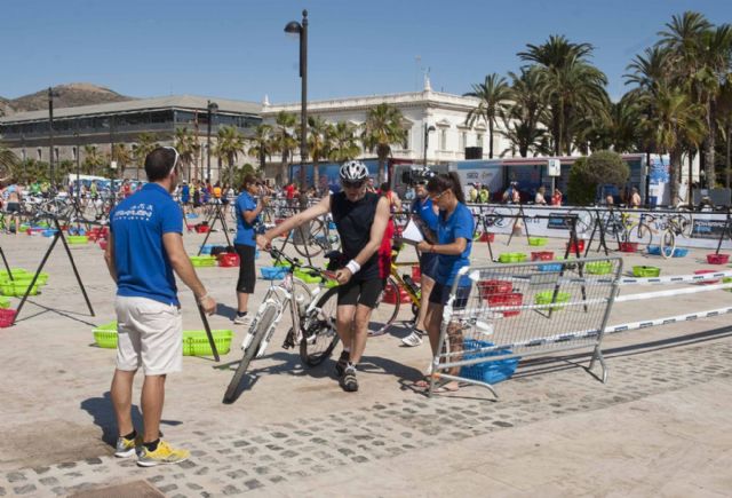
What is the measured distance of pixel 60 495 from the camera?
14.2 ft

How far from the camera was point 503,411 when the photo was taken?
6164 mm

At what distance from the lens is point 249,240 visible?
9.91 m

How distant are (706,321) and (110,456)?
8.46 metres

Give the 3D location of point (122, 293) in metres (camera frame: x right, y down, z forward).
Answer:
(-1.49, 0.27, 4.74)

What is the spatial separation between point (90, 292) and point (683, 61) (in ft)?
156

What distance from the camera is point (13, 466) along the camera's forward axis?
15.5 ft

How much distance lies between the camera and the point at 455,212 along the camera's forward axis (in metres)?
6.82

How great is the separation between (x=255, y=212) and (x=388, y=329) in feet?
7.53

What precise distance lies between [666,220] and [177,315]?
1954cm

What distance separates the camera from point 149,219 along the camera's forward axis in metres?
4.66

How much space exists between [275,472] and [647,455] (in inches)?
98.7

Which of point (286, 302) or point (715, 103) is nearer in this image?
point (286, 302)

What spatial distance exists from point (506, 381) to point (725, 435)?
1979 millimetres

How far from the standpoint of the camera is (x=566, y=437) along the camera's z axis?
554 cm

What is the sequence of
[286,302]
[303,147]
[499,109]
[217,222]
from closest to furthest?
[286,302]
[303,147]
[217,222]
[499,109]

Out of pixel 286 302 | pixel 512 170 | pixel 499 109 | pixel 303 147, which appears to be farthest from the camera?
pixel 499 109

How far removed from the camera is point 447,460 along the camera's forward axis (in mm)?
5023

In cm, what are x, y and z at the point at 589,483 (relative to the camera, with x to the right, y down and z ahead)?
(136, 142, 469)

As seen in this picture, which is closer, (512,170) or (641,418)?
(641,418)

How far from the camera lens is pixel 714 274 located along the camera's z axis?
29.8 ft

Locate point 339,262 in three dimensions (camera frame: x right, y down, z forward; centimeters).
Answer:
(-24, 12, 680)
